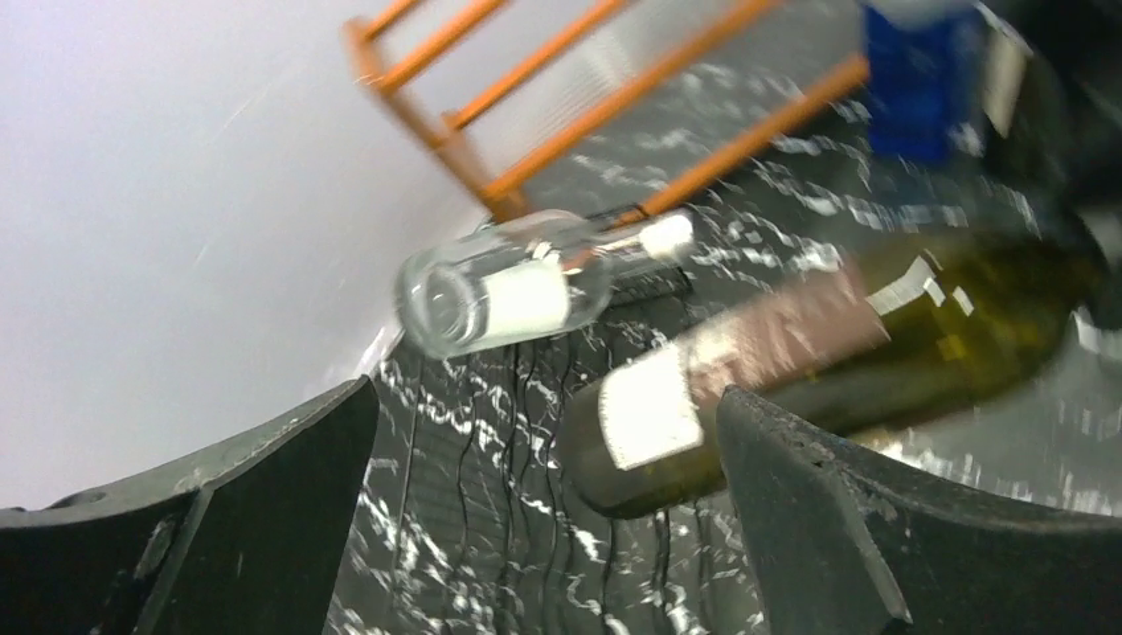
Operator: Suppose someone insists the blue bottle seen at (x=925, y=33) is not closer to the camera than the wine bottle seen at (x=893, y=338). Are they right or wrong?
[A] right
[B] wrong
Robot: A
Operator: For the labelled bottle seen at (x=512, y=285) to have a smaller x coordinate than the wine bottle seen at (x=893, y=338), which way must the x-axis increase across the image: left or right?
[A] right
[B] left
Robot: A
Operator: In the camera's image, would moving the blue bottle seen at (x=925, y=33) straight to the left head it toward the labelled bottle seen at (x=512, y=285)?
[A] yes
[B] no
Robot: A
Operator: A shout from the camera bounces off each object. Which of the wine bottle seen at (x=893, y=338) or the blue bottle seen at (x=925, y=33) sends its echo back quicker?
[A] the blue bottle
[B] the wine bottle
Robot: B
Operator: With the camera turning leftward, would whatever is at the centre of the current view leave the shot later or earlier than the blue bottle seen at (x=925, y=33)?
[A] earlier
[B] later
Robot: B
